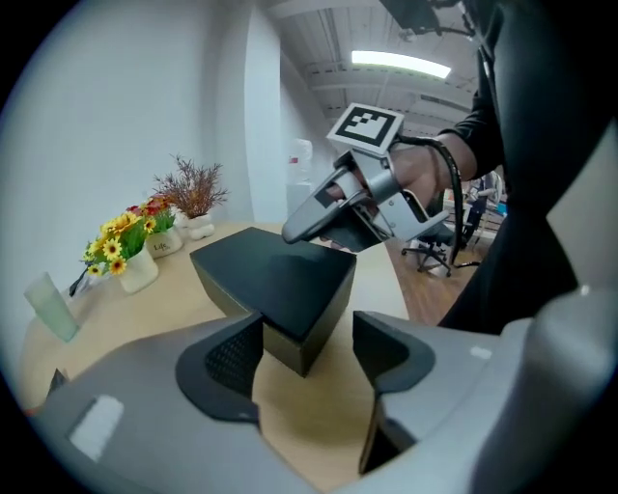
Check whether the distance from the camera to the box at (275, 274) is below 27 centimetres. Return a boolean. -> True
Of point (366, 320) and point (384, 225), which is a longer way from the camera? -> Point (384, 225)
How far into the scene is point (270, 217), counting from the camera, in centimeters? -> 122.2 centimetres
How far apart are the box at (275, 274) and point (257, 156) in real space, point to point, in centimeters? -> 108.3 centimetres
